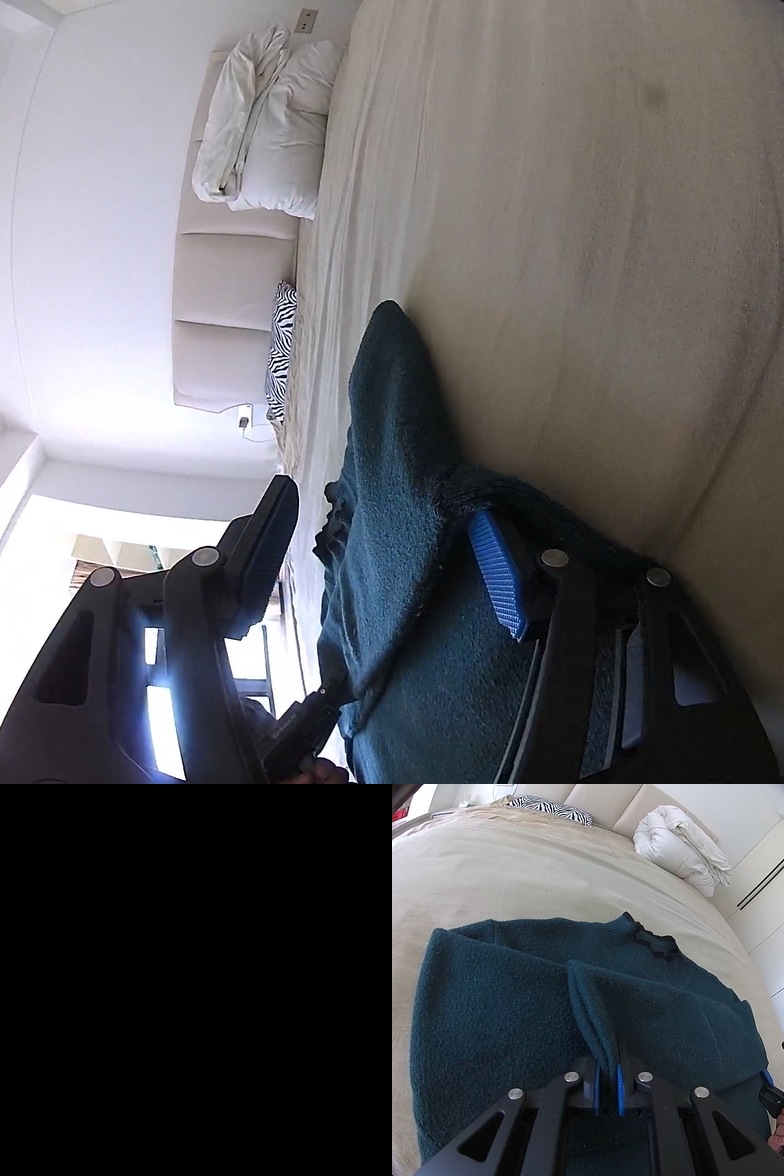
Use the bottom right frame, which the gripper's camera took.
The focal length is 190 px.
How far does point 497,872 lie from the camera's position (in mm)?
204

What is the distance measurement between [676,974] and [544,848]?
1.203 ft

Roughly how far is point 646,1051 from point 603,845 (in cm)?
80.0

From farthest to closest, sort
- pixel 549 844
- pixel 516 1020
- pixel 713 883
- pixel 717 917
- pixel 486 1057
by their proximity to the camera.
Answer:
pixel 713 883, pixel 717 917, pixel 549 844, pixel 516 1020, pixel 486 1057

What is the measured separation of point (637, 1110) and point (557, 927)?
0.162 metres

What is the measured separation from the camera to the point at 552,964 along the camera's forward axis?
14.0 centimetres

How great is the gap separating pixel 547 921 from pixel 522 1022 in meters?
0.104

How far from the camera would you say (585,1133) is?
0.270 feet

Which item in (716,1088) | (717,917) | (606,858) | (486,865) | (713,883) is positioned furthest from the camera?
(713,883)

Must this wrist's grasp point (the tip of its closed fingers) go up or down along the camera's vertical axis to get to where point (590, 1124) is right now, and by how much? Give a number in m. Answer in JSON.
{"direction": "down", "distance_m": 0.044}

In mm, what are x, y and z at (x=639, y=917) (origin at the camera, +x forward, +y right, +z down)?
(291, 84, -107)

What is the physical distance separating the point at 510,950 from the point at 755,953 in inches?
80.92

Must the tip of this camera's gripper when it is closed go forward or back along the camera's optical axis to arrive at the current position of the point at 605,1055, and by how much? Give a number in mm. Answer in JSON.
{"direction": "back", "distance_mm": 33}

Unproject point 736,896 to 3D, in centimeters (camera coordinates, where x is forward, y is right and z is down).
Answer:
(148.5, 169.2, -102.4)

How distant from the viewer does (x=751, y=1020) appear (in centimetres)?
22.3

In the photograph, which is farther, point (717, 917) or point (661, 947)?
point (717, 917)

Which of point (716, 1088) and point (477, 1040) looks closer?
point (477, 1040)

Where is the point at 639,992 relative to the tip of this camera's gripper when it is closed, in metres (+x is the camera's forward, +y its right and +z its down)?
(0.020, 0.029, -0.032)

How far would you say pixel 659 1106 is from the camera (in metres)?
0.052

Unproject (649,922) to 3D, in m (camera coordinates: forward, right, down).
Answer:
(0.298, 0.105, -0.102)

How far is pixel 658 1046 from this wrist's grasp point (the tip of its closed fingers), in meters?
0.045

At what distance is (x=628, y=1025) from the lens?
13.1 centimetres

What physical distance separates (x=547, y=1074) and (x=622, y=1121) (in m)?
0.057

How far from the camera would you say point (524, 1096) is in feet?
0.200

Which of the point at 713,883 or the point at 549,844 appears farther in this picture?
the point at 713,883

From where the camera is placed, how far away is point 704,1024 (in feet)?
0.561

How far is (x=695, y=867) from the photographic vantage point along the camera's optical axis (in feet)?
2.873
